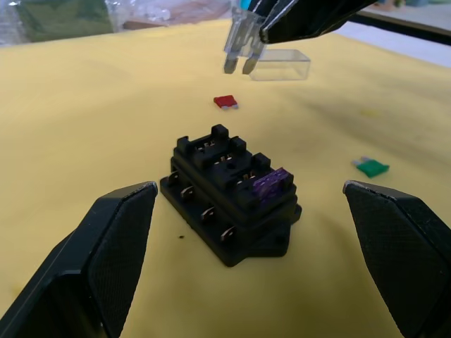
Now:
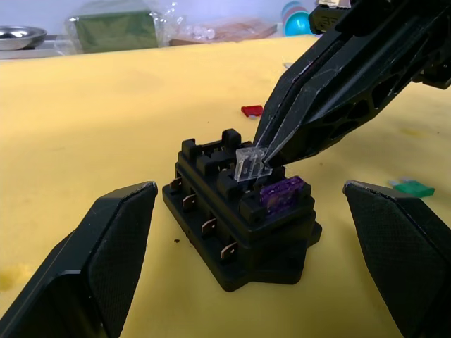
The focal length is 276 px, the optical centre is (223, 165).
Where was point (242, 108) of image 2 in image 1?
[215, 99]
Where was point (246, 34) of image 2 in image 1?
[201, 13]
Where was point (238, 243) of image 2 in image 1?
[236, 228]
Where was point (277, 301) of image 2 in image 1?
[272, 272]
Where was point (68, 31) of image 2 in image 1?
[10, 17]
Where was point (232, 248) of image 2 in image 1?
[231, 231]
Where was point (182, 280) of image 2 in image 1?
[188, 266]
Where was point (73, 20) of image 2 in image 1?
[14, 4]
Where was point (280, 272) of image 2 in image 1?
[271, 248]
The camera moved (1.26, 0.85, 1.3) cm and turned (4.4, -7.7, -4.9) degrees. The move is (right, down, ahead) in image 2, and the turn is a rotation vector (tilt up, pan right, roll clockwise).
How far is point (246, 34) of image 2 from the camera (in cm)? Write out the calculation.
In image 1: (201, 13)
Lens distortion: small
Without the rotation = (201, 13) rotated by (-4.4, 7.7, 4.9) degrees = (250, 40)
Shift in y = 40 - 34 = 6 px, too small to triangulate
Depth by eye ≈ 60.5 cm
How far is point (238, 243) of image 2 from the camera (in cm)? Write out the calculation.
In image 1: (236, 228)
Lens distortion: small
Without the rotation = (236, 228) rotated by (-4.4, 7.7, 4.9) degrees = (268, 254)
Shift in x = 268 - 238 = 30 px
Pixels from centre = 268 - 223 = 45 px
Depth = (focal length · move right - pixels from centre · move ahead) / shift = (276 · 1.26 - 45 · 1.3) / 30 = (347.76 - 58.5) / 30 = 289.26 / 30 = 9.6 cm
